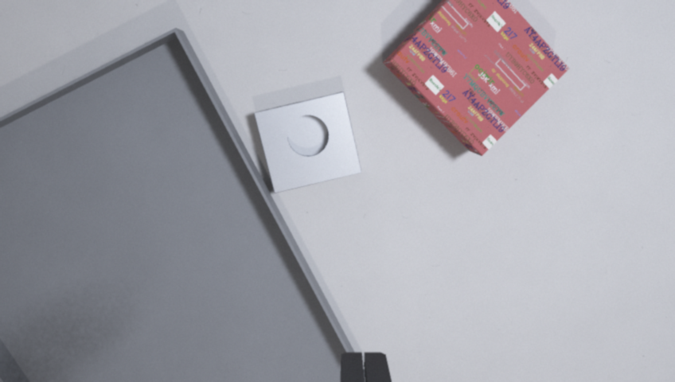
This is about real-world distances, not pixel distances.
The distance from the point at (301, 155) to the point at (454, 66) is 11.7cm.
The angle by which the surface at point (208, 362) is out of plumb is 90°.
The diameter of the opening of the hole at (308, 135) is 2.8cm.
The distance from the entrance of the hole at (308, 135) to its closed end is 0.7cm.
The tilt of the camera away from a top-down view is 11°.
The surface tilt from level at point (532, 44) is 0°.
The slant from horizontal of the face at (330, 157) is 0°.
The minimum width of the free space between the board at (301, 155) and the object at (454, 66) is 3.4cm.
